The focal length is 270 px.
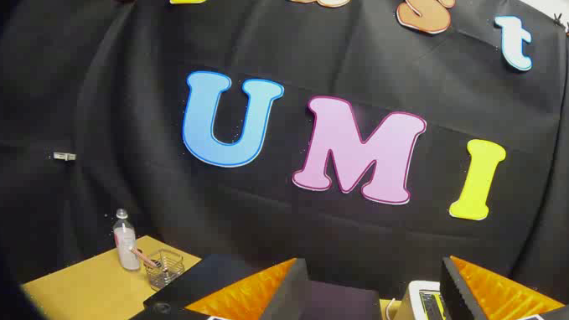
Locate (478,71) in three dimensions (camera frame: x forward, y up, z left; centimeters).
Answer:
(71.7, 35.6, -63.9)

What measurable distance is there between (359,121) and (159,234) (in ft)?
2.669

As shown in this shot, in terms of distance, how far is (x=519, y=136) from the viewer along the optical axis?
69.3 cm

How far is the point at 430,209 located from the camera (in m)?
0.752

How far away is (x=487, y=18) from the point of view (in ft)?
2.300

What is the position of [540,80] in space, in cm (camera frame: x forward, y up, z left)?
(67.2, 36.9, -96.0)

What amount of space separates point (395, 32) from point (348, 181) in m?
0.577

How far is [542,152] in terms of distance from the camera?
681 millimetres

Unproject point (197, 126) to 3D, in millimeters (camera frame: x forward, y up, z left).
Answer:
(850, 115, 286)

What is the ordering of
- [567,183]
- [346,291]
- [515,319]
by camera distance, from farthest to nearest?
1. [567,183]
2. [346,291]
3. [515,319]

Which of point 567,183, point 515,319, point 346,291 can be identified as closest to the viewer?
point 515,319

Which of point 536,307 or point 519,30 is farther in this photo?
point 519,30

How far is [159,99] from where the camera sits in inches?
33.99

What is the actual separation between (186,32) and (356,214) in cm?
91.2

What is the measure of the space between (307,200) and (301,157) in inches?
5.84

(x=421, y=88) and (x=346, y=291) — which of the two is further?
(x=421, y=88)

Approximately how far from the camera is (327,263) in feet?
2.637

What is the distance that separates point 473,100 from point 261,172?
0.732 meters

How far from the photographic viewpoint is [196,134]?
0.851 meters

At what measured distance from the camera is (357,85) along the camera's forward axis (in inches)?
30.49

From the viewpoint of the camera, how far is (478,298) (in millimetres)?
77

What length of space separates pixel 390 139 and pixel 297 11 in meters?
0.577

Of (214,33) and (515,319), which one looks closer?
(515,319)
